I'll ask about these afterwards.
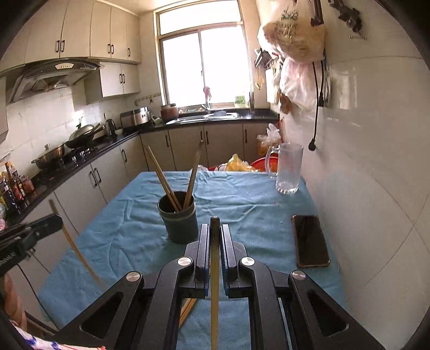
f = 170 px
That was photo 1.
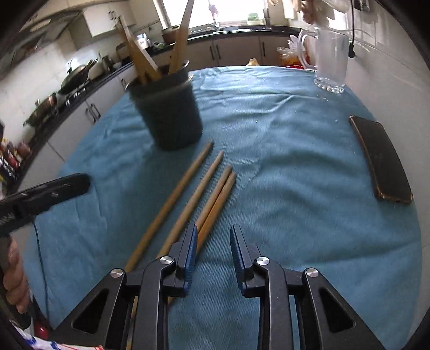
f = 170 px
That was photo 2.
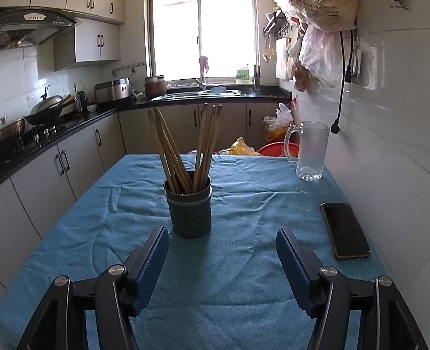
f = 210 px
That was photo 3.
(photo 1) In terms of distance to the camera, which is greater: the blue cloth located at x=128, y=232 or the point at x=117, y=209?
The point at x=117, y=209.
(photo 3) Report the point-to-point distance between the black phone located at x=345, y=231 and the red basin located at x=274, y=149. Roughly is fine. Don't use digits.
Seven hundred fifty-eight millimetres.
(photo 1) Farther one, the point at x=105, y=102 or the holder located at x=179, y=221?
The point at x=105, y=102.
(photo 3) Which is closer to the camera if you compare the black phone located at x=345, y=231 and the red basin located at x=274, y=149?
The black phone.
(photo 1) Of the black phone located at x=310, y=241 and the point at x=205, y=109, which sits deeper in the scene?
The point at x=205, y=109.
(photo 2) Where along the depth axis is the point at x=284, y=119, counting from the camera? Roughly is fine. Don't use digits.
Two hundred eleven millimetres.
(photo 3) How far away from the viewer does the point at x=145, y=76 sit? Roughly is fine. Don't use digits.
One thousand nine hundred thirty-one millimetres.
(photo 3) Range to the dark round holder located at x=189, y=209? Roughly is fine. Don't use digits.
Three hundred twenty-nine millimetres.
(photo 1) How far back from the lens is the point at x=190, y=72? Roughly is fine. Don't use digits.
One thousand seven hundred sixty-six millimetres.
